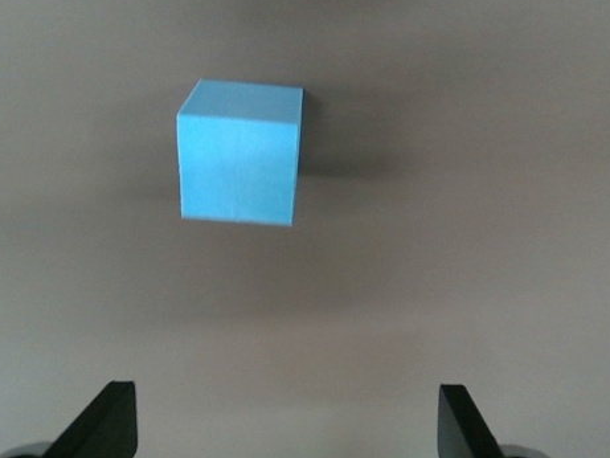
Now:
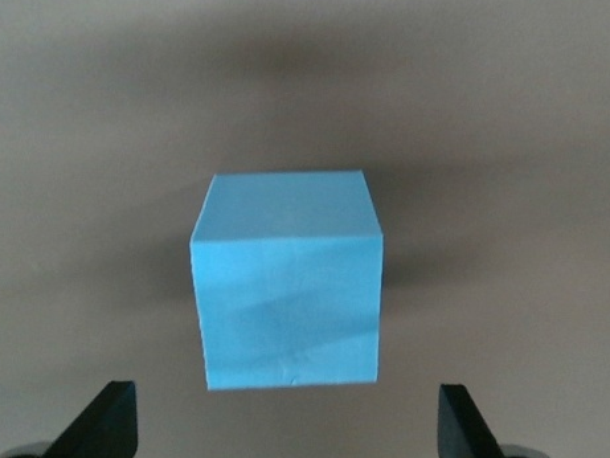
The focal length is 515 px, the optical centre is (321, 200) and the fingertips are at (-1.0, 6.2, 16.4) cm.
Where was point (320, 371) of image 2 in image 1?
[255, 212]
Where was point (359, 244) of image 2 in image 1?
[284, 128]
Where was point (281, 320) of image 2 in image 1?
[231, 175]
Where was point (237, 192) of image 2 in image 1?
[214, 91]
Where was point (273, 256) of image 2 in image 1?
[228, 130]
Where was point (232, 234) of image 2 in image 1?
[204, 113]
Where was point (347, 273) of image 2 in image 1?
[274, 147]
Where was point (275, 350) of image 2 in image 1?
[227, 195]
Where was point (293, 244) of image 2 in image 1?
[241, 123]
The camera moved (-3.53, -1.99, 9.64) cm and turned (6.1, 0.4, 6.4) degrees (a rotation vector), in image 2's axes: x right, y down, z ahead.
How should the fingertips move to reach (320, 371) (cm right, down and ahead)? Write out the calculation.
In image 1: (255, 212)
Lens distortion: small
With the camera's turn undone = (255, 212) rotated by (-6.1, -0.4, -6.4) degrees = (256, 275)
Parallax in y = 275 - 371 = -96 px
Pixels from centre = 275 - 200 = 75 px
Depth = (focal length * move down - pixels from centre * move ahead) / parallax = (515 * (-1.99) - 75 * 9.64) / (-96) = (-1024.85 - 723) / (-96) = -1747.85 / (-96) = 18.2 cm
Right of the camera = (x - centre x) * depth / focal length = (320 - 321) * 18.2 / 515 = 0.0 cm
Down from the camera = (y - centre y) * depth / focal length = (371 - 200) * 18.2 / 515 = 6.0 cm
Offset = (right, down, depth) - fingertips = (0.0, 6.0, 18.2) - (-1.0, 6.2, 16.4) = (1.0, -0.2, 1.8) cm
Between the fingers? no
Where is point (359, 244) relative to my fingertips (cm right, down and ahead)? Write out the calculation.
In image 1: (284, 128)
Lens distortion: small
With the camera's turn undone = (284, 128) rotated by (-6.1, -0.4, -6.4) degrees = (276, 188)
Parallax in x = 276 - 359 = -83 px
Pixels from centre = 276 - 321 = -45 px
Depth = (focal length * move right - pixels from centre * move ahead) / parallax = (515 * (-3.53) - (-45) * 9.64) / (-83) = (-1817.95 - (-433.8)) / (-83) = -1384.15 / (-83) = 16.7 cm
Right of the camera = (x - centre x) * depth / focal length = (359 - 321) * 16.7 / 515 = 1.2 cm
Down from the camera = (y - centre y) * depth / focal length = (244 - 200) * 16.7 / 515 = 1.4 cm
Offset = (right, down, depth) - fingertips = (1.2, 1.4, 16.7) - (-1.0, 6.2, 16.4) = (2.2, -4.8, 0.3) cm
Between the fingers? no
